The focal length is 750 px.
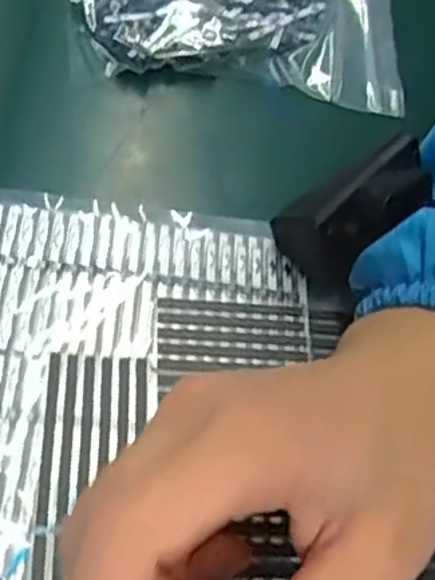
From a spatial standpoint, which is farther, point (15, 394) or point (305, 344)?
point (305, 344)

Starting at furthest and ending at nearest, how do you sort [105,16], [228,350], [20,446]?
[105,16], [228,350], [20,446]

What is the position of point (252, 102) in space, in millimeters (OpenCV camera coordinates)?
(18, -98, 387)

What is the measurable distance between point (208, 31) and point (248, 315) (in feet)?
0.523

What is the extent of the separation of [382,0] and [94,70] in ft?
0.593

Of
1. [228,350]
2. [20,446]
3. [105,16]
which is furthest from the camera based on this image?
[105,16]

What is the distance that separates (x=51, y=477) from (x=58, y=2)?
0.249 metres

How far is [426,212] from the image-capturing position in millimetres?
275

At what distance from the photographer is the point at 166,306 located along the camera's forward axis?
305 mm

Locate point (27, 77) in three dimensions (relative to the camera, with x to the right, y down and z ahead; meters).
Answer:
(-0.099, -0.110, 0.376)

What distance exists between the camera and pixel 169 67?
36.7 centimetres

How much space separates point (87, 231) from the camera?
0.318 meters

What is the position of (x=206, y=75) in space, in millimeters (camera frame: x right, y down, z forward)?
(-5, -110, 377)

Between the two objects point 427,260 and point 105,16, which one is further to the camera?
point 105,16

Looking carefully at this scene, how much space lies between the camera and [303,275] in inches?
12.84

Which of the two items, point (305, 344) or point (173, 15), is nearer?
point (305, 344)

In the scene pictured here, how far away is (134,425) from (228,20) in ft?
0.712

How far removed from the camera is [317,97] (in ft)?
1.263

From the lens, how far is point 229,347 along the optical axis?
30.3 centimetres

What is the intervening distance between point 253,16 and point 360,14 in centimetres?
7.0

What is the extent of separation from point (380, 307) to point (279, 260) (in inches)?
2.27

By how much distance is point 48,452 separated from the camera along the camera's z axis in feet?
0.882

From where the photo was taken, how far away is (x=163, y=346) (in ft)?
0.974
